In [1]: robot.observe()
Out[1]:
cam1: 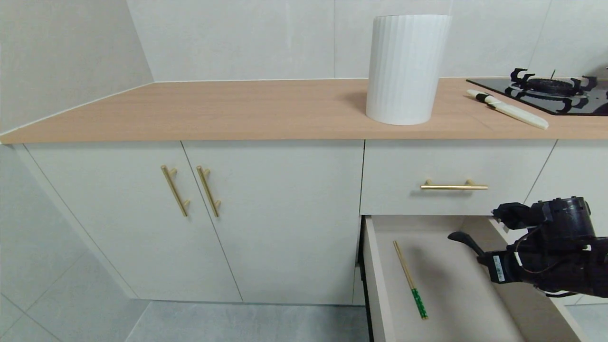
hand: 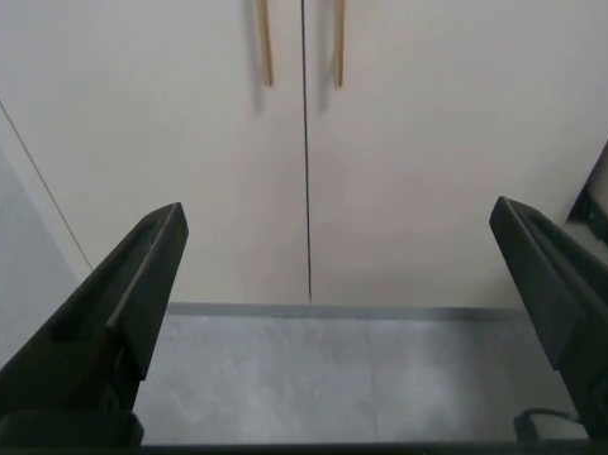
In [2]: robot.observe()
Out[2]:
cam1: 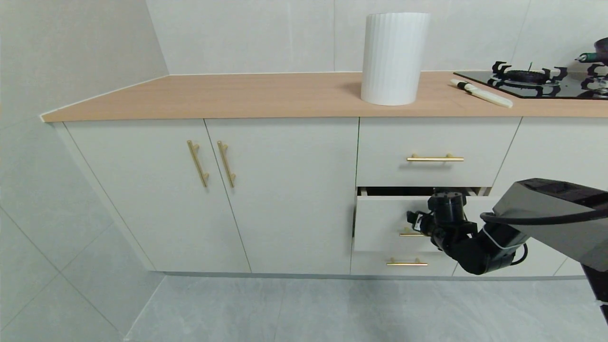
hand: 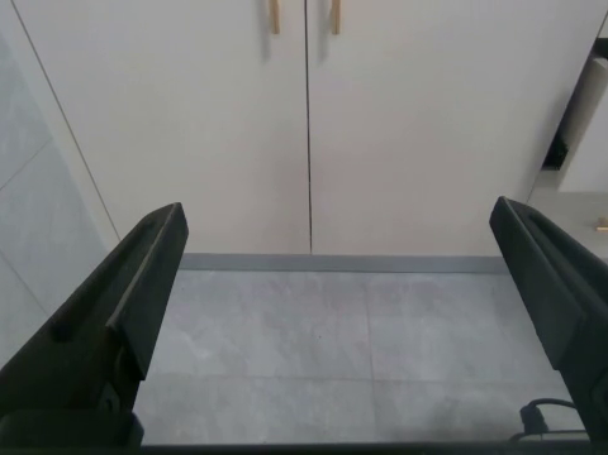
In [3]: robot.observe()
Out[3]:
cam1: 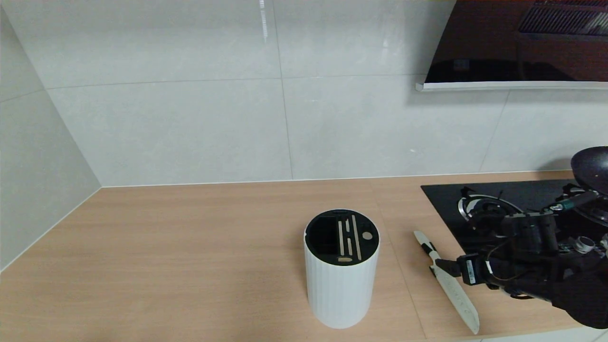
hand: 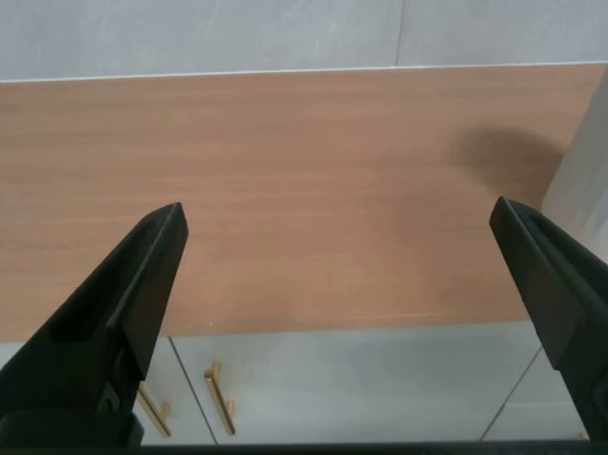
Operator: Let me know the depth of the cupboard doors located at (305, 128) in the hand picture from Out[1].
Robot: The distance from the camera to the cupboard doors located at (305, 128) in the hand picture from Out[1] is 50.8 centimetres.
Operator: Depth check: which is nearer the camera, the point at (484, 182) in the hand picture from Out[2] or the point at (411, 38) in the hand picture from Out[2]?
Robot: Between the point at (484, 182) in the hand picture from Out[2] and the point at (411, 38) in the hand picture from Out[2], the one closer to the camera is the point at (411, 38) in the hand picture from Out[2].
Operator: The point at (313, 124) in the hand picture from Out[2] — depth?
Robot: The z-distance from the camera to the point at (313, 124) in the hand picture from Out[2] is 62.9 centimetres.
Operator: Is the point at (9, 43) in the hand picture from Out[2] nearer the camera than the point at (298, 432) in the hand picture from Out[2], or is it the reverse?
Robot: The point at (9, 43) in the hand picture from Out[2] and the point at (298, 432) in the hand picture from Out[2] differ in depth, and the closer of them is the point at (9, 43) in the hand picture from Out[2].
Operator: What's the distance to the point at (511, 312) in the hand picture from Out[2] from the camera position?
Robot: The point at (511, 312) in the hand picture from Out[2] lies at roughly 84.4 centimetres from the camera.
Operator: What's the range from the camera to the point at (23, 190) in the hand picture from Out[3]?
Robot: The range from the camera to the point at (23, 190) in the hand picture from Out[3] is 49.7 centimetres.
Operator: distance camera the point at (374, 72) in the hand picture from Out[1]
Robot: The range from the camera to the point at (374, 72) in the hand picture from Out[1] is 45.2 centimetres.
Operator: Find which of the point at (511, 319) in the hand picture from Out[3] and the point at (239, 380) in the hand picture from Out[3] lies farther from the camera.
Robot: Depth comparison of the point at (511, 319) in the hand picture from Out[3] and the point at (239, 380) in the hand picture from Out[3]: the farther is the point at (239, 380) in the hand picture from Out[3].
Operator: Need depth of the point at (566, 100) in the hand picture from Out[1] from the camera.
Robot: Measured from the camera, the point at (566, 100) in the hand picture from Out[1] is 46.6 centimetres away.
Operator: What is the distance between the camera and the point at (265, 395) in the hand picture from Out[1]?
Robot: The camera is separated from the point at (265, 395) in the hand picture from Out[1] by 75.5 centimetres.
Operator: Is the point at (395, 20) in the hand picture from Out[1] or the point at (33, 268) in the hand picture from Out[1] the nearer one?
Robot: Between the point at (33, 268) in the hand picture from Out[1] and the point at (395, 20) in the hand picture from Out[1], the nearer to the camera turns out to be the point at (395, 20) in the hand picture from Out[1].
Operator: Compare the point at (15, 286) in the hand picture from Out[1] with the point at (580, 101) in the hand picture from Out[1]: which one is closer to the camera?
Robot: In the comparison between the point at (15, 286) in the hand picture from Out[1] and the point at (580, 101) in the hand picture from Out[1], the closer to the camera is the point at (580, 101) in the hand picture from Out[1].
